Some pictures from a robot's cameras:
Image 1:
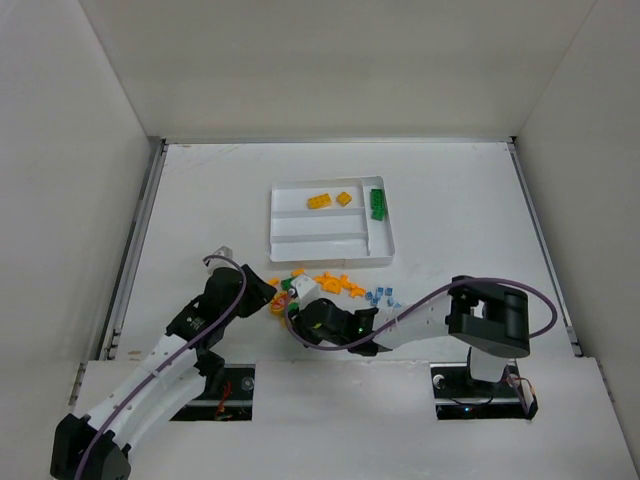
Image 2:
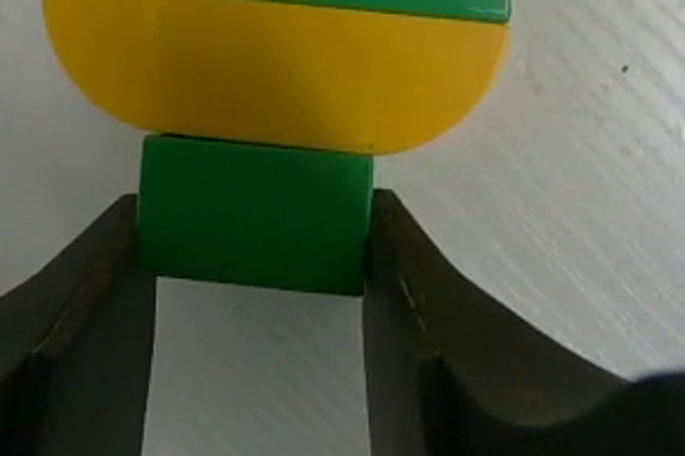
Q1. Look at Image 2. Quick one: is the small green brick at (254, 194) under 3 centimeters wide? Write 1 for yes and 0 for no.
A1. 1

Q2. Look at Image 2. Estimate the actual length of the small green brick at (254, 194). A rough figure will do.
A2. approximately 3 centimeters

